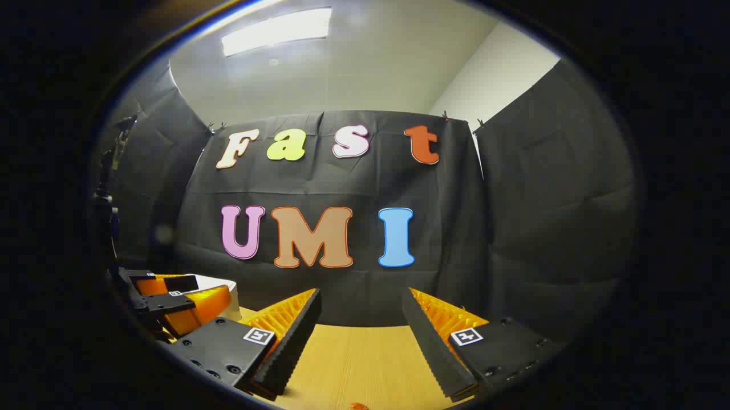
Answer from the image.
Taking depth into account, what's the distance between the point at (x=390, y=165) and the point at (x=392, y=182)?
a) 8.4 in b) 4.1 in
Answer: b) 4.1 in
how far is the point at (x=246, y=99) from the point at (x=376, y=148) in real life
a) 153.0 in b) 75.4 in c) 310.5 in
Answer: b) 75.4 in
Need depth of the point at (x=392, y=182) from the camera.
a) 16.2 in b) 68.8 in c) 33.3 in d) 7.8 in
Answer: c) 33.3 in
